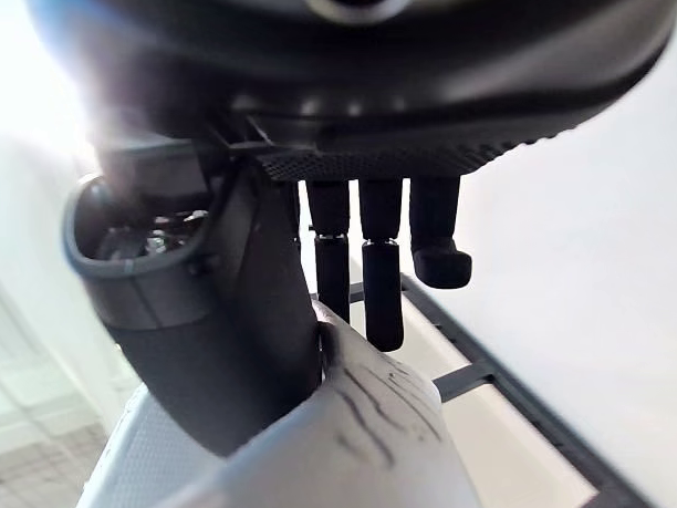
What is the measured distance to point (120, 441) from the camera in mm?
68

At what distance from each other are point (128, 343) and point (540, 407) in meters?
0.442

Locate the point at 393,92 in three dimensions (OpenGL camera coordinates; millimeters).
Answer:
(8, 23, -47)

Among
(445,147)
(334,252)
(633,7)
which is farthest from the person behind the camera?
(334,252)

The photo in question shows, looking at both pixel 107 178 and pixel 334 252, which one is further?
pixel 334 252

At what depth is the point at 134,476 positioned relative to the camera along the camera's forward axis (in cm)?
6.2

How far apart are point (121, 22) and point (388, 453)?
0.260 ft

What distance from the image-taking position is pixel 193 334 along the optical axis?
0.179 ft

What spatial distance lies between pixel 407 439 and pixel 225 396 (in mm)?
39

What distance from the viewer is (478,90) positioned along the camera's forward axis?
4.7 cm

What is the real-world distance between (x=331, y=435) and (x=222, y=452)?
0.081 feet

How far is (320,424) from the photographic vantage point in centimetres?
6.0

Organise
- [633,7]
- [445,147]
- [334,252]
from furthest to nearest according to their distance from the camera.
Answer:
[334,252], [445,147], [633,7]

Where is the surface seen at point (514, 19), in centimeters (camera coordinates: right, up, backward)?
(2.2, 2.9, -4.1)

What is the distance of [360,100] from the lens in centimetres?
4.8

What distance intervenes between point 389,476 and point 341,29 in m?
0.072

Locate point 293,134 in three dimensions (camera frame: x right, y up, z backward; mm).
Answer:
(-7, 19, -52)

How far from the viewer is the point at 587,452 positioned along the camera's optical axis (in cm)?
32.9

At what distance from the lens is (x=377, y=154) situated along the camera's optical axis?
0.225 feet

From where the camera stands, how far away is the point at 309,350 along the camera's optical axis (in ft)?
0.252

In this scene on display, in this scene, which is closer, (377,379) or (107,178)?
(107,178)

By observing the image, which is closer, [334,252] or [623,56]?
[623,56]
